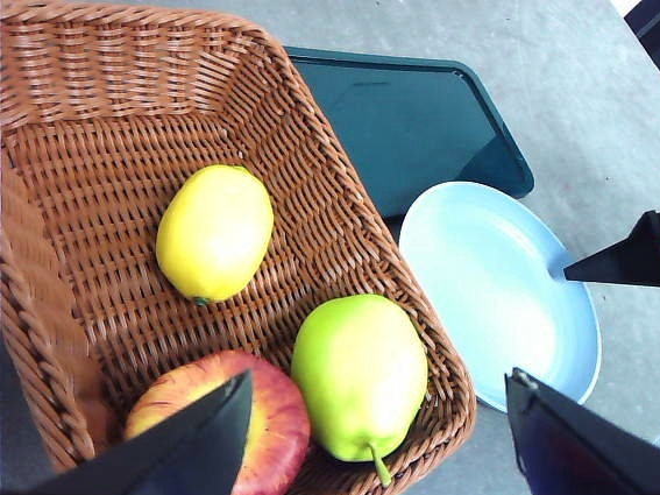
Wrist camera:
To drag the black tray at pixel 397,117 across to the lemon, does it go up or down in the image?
down

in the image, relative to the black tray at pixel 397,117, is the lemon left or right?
left

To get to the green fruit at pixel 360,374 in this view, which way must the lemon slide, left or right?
right

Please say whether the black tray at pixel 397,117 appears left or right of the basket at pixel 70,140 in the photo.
right

